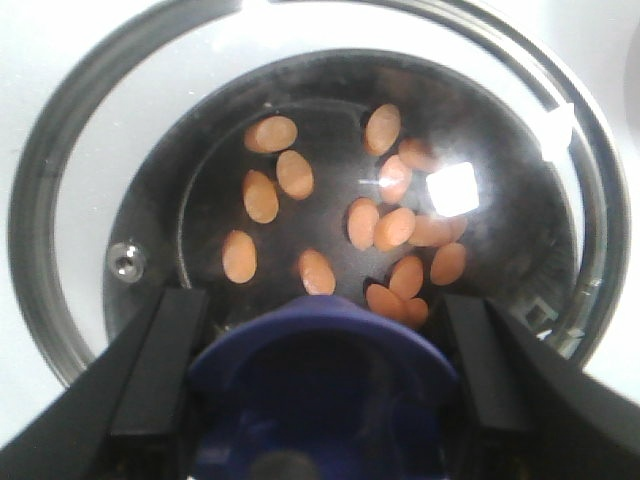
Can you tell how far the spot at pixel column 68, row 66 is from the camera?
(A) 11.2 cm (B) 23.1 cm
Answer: (B) 23.1 cm
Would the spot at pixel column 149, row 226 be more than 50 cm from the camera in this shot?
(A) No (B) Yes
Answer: (A) No
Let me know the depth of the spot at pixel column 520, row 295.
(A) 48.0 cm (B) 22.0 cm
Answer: (B) 22.0 cm
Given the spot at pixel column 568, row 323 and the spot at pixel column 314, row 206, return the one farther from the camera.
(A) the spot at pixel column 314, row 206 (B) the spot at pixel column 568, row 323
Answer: (A) the spot at pixel column 314, row 206
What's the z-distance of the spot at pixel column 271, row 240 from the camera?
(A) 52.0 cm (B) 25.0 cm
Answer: (B) 25.0 cm
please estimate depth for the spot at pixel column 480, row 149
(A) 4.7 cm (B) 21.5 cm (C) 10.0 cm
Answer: (B) 21.5 cm
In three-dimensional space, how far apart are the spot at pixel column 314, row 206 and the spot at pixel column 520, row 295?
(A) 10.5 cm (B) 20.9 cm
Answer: (A) 10.5 cm
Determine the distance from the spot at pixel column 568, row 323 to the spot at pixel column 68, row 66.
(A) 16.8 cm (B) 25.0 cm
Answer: (B) 25.0 cm
